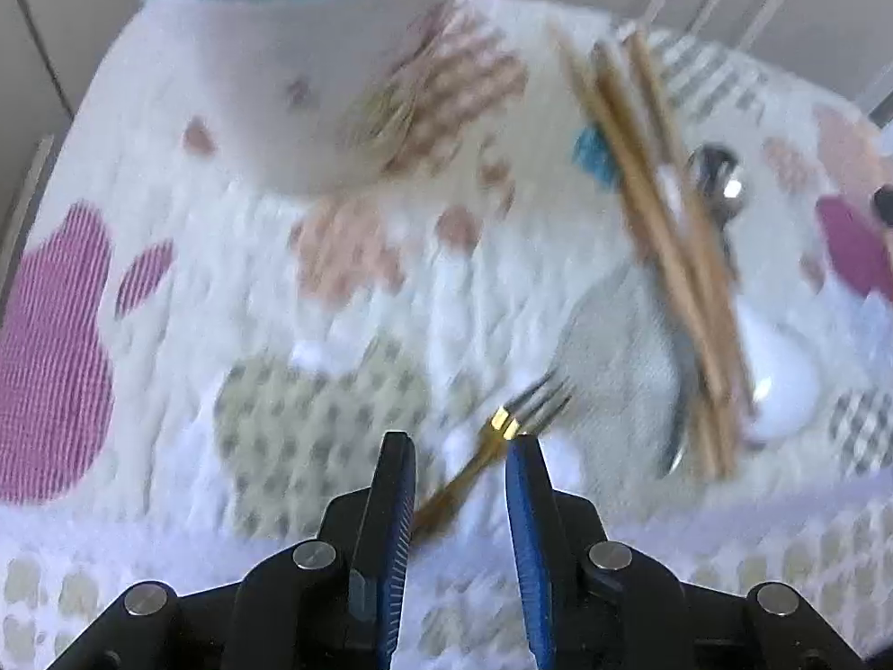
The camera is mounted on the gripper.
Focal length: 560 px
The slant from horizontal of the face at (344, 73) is 85 degrees.
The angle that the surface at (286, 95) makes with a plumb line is 7 degrees.
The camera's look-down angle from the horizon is 67 degrees.
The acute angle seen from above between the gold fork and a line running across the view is 44 degrees.
